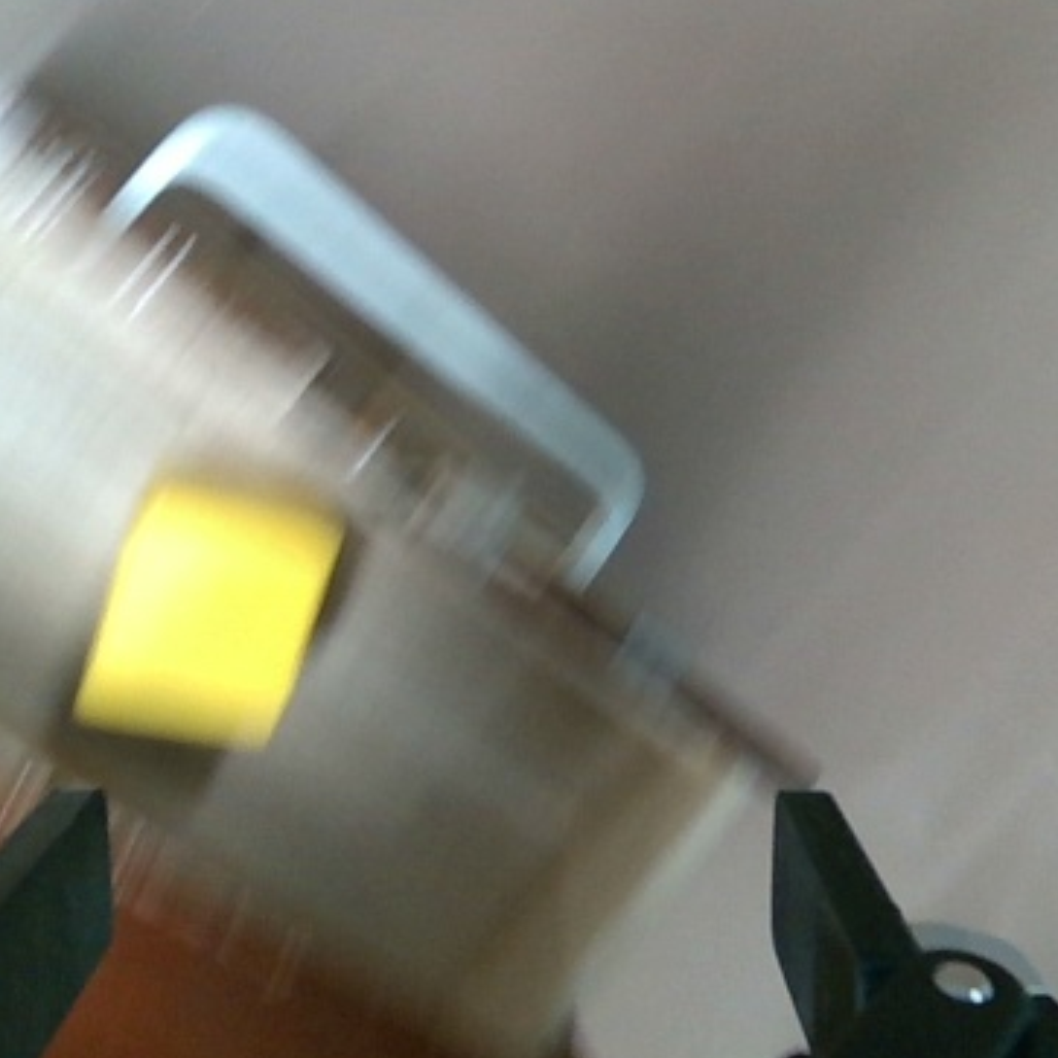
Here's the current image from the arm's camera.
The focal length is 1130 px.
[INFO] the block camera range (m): 0.304
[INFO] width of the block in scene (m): 0.056
